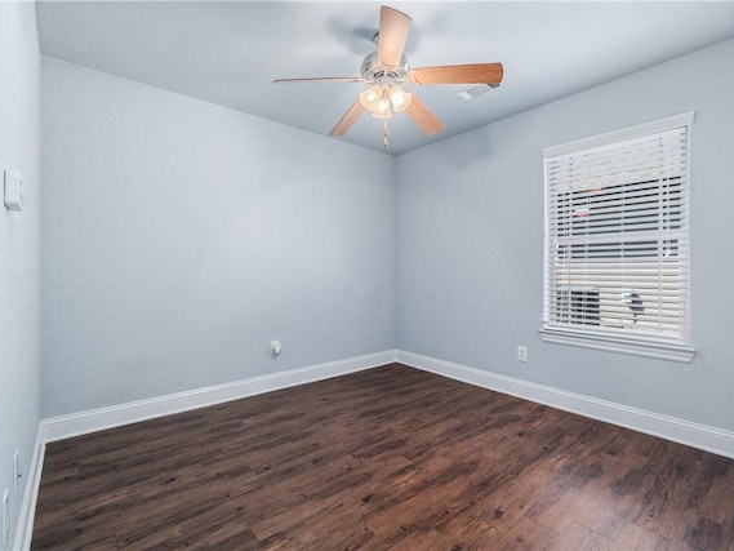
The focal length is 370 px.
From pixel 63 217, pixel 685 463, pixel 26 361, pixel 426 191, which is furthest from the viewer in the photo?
pixel 426 191

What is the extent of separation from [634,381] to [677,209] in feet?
4.05

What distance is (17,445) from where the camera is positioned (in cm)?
148

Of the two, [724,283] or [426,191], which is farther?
[426,191]

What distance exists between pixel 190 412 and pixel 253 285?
1.16 m

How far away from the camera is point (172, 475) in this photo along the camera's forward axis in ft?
6.95

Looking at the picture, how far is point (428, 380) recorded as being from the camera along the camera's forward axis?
152 inches

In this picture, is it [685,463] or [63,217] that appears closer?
[685,463]

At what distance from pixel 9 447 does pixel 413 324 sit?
3.60m

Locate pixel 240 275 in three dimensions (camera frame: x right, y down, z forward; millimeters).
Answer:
(-1143, 1, 3385)

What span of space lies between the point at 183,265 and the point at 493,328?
284 cm

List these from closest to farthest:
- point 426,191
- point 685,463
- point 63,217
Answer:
point 685,463
point 63,217
point 426,191

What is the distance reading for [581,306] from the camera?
117 inches

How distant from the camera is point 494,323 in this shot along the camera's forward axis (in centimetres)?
355

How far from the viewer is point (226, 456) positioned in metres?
2.34

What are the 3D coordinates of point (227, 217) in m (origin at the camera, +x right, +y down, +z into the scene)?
(-1.23, -0.51, 3.31)

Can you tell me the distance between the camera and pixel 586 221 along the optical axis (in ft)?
9.65

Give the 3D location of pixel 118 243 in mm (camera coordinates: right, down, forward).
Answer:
(-1847, -239, 2793)

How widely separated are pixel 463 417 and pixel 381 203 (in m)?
2.62

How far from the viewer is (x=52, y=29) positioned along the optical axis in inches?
88.6

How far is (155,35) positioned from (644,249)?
3.55 metres

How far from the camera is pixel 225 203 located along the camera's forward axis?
3295 millimetres

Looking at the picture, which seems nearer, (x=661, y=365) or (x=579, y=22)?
(x=579, y=22)
